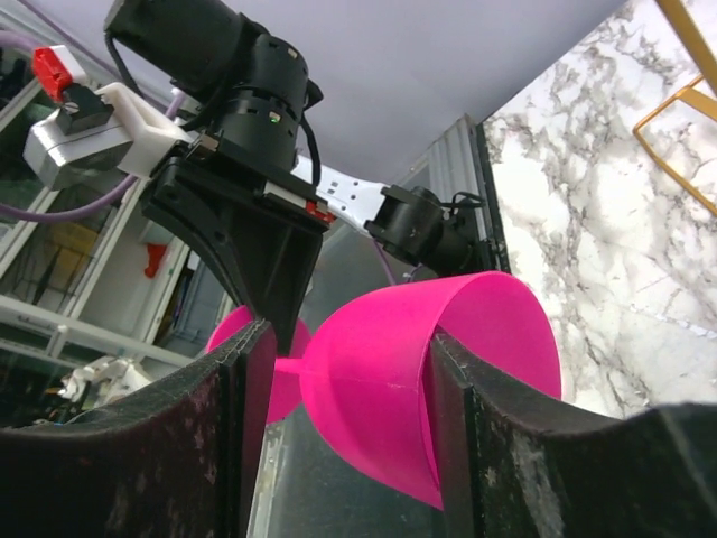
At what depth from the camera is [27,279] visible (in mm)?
1854

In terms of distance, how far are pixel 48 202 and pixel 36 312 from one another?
1.811ft

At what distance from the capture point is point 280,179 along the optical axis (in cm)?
25.8

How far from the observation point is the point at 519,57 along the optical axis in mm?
675

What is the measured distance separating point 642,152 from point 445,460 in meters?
0.479

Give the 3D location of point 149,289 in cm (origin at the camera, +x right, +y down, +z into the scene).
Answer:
(-116.9, 9.7, 240.4)

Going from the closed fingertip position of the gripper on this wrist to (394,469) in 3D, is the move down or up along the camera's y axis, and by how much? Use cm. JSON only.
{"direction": "down", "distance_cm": 4.0}

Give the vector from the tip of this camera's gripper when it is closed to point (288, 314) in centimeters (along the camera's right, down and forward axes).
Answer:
(-4.0, 0.7, 12.4)

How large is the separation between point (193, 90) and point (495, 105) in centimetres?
60.2

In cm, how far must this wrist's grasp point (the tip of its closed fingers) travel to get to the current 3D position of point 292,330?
13.0

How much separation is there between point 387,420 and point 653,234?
1.282 feet

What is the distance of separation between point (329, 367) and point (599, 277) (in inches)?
14.62

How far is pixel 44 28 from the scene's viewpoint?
0.640 m

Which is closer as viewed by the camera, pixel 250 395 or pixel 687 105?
pixel 250 395

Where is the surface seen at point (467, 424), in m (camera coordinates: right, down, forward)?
(0.018, 0.026, 0.075)

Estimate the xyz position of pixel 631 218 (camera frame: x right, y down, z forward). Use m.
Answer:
(0.267, -0.054, 0.432)

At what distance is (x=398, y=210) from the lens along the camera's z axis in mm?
524

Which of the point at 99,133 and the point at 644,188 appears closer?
the point at 99,133

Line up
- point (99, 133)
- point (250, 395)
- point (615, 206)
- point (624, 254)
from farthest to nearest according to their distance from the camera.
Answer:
point (615, 206) → point (624, 254) → point (99, 133) → point (250, 395)

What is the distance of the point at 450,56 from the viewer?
684mm

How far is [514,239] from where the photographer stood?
0.551 meters

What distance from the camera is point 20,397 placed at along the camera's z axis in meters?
2.097

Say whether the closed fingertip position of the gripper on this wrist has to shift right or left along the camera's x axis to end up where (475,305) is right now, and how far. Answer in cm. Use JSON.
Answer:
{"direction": "right", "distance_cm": 4.5}

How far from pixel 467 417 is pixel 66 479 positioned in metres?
0.058

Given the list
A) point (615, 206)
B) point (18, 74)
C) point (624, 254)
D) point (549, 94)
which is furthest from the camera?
point (18, 74)

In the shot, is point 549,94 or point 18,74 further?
point 18,74

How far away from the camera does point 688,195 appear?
1.295ft
